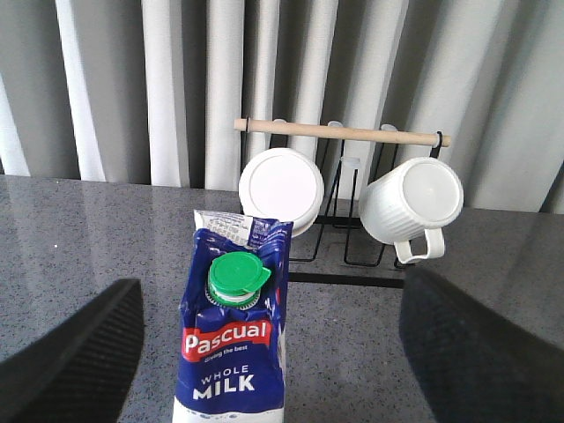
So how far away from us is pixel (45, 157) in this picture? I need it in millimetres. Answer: 665
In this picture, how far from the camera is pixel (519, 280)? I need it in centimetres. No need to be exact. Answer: 58
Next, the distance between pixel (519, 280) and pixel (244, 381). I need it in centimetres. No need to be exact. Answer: 47
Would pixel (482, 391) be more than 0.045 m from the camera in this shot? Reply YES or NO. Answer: YES.
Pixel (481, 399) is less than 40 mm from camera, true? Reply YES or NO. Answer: NO.
